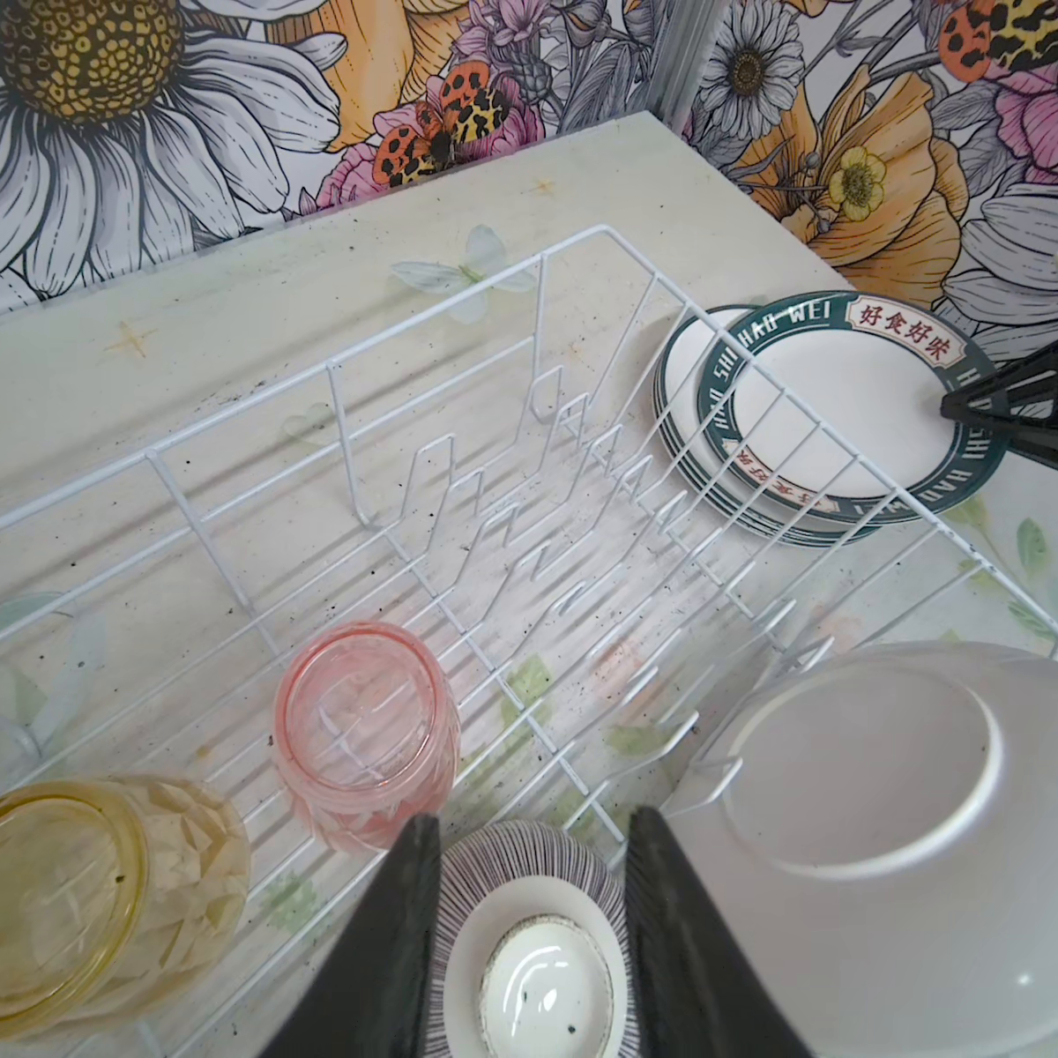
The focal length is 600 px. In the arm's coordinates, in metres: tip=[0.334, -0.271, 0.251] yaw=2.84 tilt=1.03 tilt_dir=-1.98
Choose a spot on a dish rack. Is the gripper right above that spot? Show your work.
Dish rack: pixel (448, 487)
Spot straight below the gripper: (450, 891)
Offset right in the image ≈ -0.015 m
Offset up in the image ≈ 0.215 m
Image right, in the arm's axes = (cos(yaw), sin(yaw)) = (cos(2.84), sin(2.84)) = (-0.955, 0.297)
Image up, in the arm's axes = (-sin(yaw), cos(yaw)) = (-0.297, -0.955)
Move = offset right * image right + offset up * image up = -0.015 * (-0.955, 0.297) + 0.215 * (-0.297, -0.955) = (-0.050, -0.210) m
New position = tip + move = (0.334, -0.271) + (-0.050, -0.210) = (0.284, -0.481) m
Length of the move = sqrt((-0.050)^2 + (-0.210)^2) = 0.216 m
Lined up (within 0.02 m)? 0.216 >= 0.02, so no
